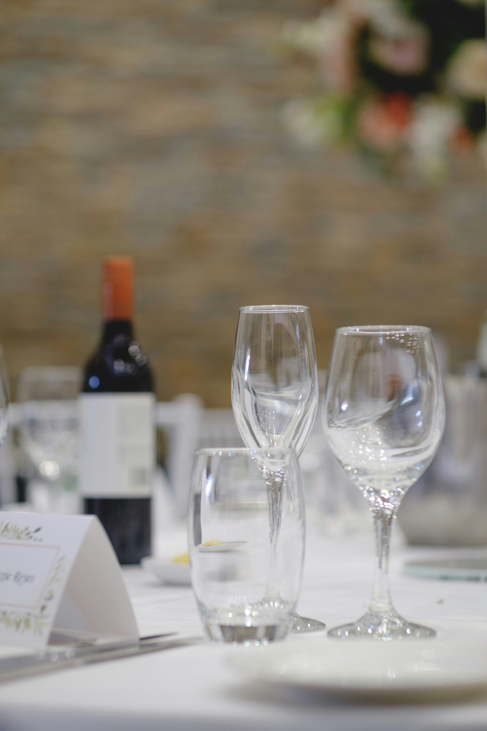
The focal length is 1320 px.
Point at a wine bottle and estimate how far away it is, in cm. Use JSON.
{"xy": [119, 423], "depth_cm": 123.4}
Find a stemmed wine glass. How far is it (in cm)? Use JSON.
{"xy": [275, 399], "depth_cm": 95.1}
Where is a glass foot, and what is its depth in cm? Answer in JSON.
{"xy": [381, 628], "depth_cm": 88.3}
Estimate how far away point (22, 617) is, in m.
0.854
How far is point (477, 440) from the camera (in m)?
1.362
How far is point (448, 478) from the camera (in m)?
1.357
